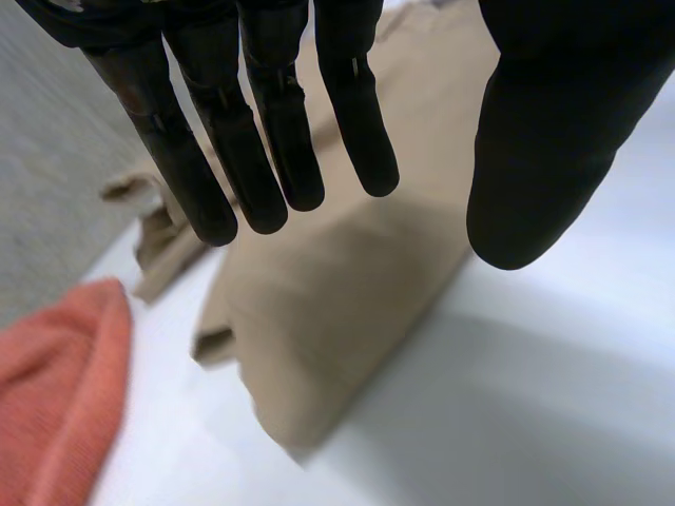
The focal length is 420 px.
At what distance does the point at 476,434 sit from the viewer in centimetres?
14.9

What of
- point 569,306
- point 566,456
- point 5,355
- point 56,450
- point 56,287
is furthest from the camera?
point 56,287

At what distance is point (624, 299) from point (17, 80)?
2.468 ft

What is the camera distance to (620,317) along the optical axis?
15.2 centimetres

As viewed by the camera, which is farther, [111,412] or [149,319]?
[149,319]

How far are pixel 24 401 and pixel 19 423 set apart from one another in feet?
0.071

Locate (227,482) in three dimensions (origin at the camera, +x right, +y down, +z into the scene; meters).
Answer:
(-0.051, 0.104, 0.188)

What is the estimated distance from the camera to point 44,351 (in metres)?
0.341

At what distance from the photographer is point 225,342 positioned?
264mm

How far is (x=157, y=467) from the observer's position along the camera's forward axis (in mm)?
224

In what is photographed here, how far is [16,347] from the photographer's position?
0.346 m

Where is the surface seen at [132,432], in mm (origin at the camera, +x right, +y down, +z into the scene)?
(-131, 112, 261)

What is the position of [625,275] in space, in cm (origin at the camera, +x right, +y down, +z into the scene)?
(11.3, 0.8, 16.1)

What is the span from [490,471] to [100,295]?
410 mm

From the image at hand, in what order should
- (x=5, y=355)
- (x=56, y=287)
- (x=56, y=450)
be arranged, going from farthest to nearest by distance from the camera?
(x=56, y=287), (x=5, y=355), (x=56, y=450)

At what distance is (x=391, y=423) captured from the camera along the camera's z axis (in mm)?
167

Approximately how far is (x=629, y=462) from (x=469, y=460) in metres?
0.047

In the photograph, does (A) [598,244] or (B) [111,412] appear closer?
(A) [598,244]

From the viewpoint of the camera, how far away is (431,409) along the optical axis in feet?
0.535

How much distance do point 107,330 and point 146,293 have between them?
0.048 metres

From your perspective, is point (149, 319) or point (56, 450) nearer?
point (56, 450)

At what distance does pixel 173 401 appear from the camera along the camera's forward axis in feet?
0.845

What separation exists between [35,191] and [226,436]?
0.586 m
